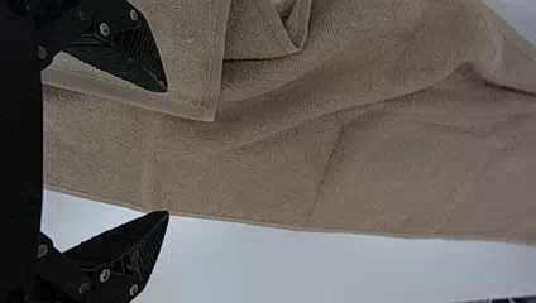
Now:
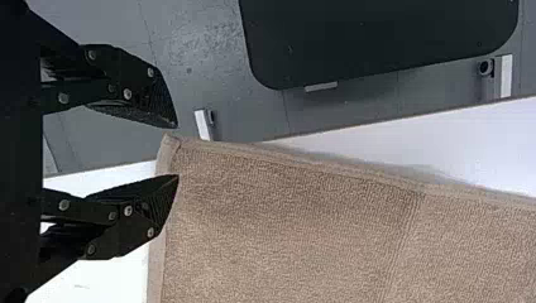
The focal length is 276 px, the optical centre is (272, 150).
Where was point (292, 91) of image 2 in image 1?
out of view
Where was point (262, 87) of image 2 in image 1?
out of view
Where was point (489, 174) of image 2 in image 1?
out of view
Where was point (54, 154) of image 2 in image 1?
out of view
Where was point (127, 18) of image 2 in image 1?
out of view
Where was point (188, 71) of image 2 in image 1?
out of view
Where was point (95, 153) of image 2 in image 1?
out of view
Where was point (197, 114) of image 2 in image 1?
out of view
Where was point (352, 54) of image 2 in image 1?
out of view
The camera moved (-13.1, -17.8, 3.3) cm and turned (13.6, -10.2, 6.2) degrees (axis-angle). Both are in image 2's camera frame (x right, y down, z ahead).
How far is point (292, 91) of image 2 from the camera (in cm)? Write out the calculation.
Same point in image 1: out of view, so can't triangulate
Depth ≈ 94.0 cm
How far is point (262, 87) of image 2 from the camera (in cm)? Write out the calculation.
Same point in image 1: out of view, so can't triangulate
Depth ≈ 94.5 cm
